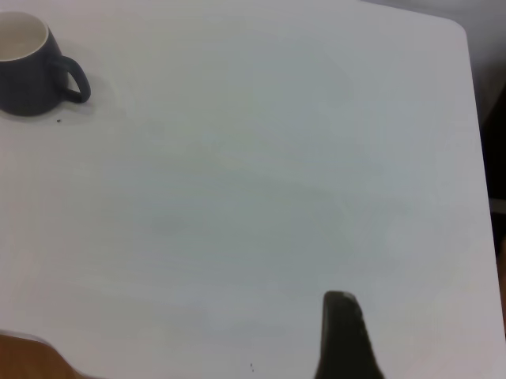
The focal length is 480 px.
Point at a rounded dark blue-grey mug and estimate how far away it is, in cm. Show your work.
Pixel: (35, 70)
Opposite edges: (45, 24), (45, 111)
Span in pixels = 111 - 24 = 87 px
Actual span ~ 9.9 cm
Distance = focal length * actual span / span in pixels = 480 * 9.9 / 87 = 54.6 cm
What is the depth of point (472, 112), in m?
0.643
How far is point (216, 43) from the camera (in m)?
0.660
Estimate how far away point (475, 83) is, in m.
0.865
